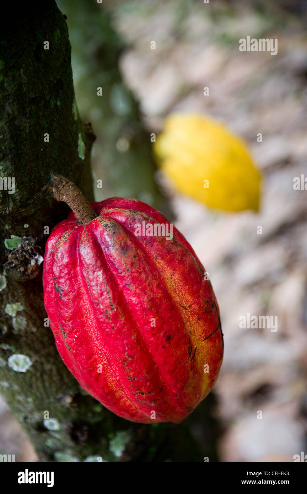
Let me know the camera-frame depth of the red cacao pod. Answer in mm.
385mm
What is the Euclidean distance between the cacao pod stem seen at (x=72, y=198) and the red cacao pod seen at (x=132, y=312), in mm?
84mm
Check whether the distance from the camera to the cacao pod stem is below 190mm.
no
